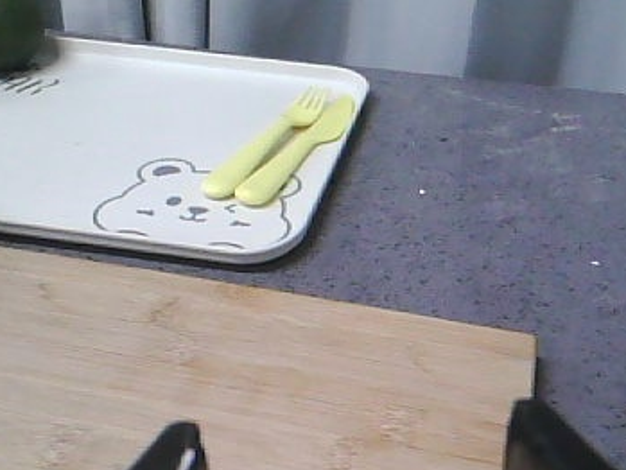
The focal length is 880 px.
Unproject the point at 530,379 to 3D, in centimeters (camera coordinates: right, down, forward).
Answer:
(9.4, 6.2, 37.9)

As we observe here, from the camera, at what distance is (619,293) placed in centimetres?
46.0

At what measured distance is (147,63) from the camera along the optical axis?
0.704 metres

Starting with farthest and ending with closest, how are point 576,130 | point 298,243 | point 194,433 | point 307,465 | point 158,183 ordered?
1. point 576,130
2. point 158,183
3. point 298,243
4. point 307,465
5. point 194,433

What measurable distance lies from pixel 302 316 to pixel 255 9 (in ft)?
1.320

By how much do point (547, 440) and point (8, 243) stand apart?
432 mm

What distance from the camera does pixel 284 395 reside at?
37.1 cm

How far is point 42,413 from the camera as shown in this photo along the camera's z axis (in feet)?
1.187

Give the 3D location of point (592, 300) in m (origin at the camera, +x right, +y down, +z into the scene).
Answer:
(0.145, 0.034, 0.454)

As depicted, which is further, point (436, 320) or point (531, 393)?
point (436, 320)

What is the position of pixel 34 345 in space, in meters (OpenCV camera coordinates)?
(-0.123, 0.049, 0.397)

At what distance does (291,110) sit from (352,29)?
0.182 meters

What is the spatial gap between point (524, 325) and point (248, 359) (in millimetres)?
142

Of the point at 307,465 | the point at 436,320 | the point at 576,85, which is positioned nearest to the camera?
the point at 307,465

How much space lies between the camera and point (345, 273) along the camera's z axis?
47.1 cm

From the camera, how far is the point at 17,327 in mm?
408

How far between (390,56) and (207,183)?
0.286 meters

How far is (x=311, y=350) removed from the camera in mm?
393

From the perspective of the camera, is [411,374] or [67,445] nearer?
[67,445]

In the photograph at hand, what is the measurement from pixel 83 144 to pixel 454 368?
12.35 inches

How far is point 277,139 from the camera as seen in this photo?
0.583 metres

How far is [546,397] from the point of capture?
39.2 cm

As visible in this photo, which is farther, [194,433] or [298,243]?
[298,243]
